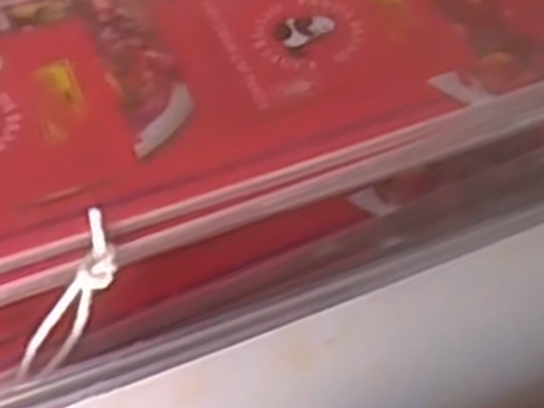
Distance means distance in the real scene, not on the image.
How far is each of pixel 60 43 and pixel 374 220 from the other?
113mm

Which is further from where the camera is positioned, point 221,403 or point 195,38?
point 195,38

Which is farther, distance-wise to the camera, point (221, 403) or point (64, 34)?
point (64, 34)

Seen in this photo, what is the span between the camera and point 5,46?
0.315 m

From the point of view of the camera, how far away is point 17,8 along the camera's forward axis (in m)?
0.327

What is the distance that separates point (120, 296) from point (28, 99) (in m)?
0.064

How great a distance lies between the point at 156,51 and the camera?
0.310m

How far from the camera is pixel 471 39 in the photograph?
0.306m

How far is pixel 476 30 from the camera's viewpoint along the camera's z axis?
30.9cm

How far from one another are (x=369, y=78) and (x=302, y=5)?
0.138 feet

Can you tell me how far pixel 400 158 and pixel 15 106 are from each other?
113 mm

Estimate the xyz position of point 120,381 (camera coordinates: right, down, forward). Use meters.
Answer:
(-0.039, 0.046, 0.272)

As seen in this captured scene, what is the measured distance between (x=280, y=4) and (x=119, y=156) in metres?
0.081

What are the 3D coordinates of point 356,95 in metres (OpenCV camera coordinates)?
(0.026, -0.033, 0.295)

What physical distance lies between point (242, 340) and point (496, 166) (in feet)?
0.345

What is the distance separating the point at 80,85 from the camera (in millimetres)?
302

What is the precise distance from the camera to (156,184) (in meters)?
0.277

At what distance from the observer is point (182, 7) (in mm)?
325

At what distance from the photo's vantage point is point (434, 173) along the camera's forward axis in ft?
1.048

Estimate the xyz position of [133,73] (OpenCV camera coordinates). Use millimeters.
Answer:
(-41, -40, 305)
